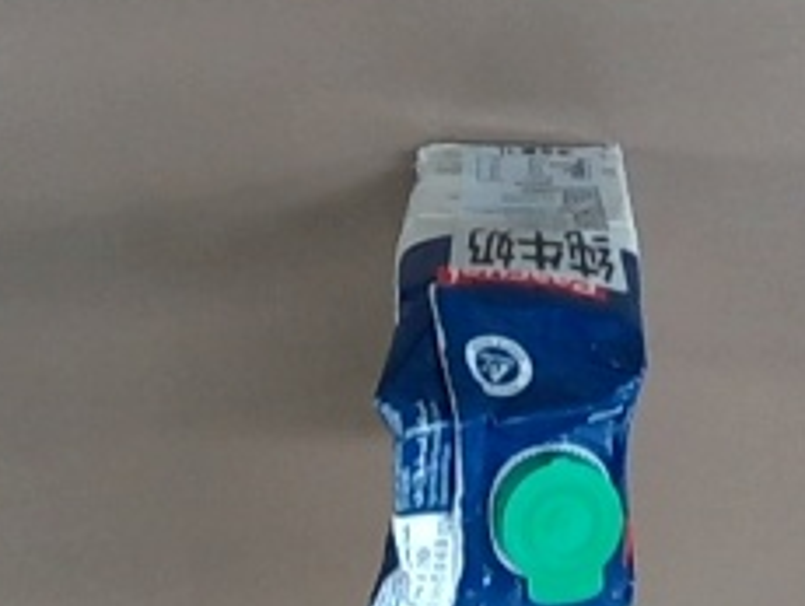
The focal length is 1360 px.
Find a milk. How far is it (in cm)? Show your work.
Location: (512, 432)
Edge pixels: (380, 382), (642, 391)
Size in pixels = √((642 - 380)² + (391 - 382)²) = 262 px
Physical size ≈ 6.5 cm
Distance = focal length · physical size / size in pixels = 1360 · 6.5 / 262 = 33.7 cm
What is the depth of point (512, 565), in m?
0.329
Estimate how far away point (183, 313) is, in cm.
53.2
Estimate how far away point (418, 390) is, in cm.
32.7
